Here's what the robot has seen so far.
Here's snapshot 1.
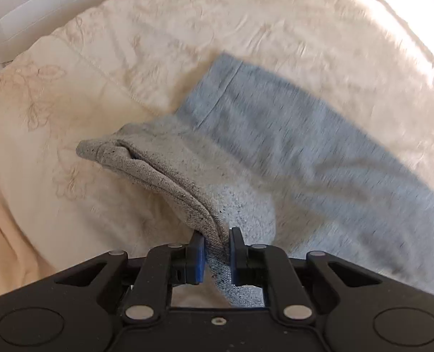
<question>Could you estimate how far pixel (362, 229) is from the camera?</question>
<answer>It's about 33.9 cm away.</answer>
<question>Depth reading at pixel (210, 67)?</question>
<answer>Somewhere near 39.4 cm.</answer>
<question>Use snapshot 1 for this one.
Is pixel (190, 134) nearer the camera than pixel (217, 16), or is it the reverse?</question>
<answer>It looks like pixel (190, 134) is nearer.</answer>
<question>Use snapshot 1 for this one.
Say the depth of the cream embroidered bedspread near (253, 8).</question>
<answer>It's about 52.7 cm away.</answer>
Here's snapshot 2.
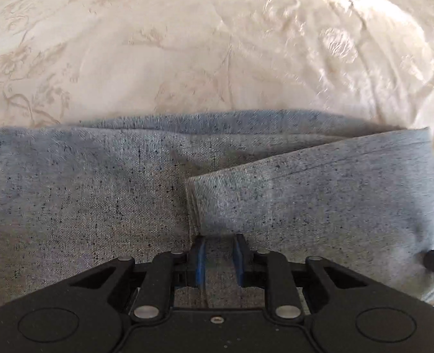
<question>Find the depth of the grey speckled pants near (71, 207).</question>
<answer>Estimated at 14.9 cm.</answer>
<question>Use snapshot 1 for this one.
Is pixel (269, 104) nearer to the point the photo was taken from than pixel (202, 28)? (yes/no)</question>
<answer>Yes.</answer>
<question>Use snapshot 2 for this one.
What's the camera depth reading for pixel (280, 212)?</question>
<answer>Close to 14.7 cm.</answer>
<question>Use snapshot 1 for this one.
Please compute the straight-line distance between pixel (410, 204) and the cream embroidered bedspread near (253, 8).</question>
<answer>52.5 cm</answer>
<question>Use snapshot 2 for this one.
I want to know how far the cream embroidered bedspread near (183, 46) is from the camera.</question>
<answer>It's roughly 20.0 cm from the lens.</answer>
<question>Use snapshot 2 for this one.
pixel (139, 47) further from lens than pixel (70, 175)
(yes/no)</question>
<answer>Yes.</answer>
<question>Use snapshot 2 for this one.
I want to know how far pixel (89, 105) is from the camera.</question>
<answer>I'd say 17.6 cm.</answer>
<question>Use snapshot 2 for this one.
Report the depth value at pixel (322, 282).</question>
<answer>Looks like 7.2 cm.</answer>
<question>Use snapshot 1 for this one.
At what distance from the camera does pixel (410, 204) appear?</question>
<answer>About 37.2 cm.</answer>
